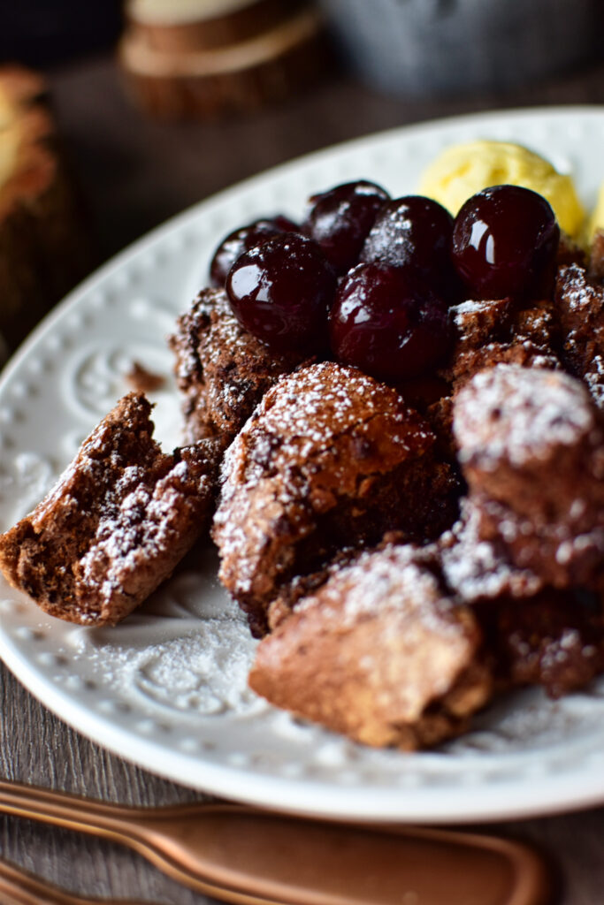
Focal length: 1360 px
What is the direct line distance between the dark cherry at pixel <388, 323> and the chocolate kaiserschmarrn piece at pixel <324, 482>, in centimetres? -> 3.1cm.
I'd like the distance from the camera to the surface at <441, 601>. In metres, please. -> 0.207m.
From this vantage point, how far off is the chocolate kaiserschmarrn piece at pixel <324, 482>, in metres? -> 0.229m.
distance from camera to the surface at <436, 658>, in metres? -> 0.202m.
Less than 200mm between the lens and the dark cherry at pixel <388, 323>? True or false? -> False.
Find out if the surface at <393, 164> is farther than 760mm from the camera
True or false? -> False.
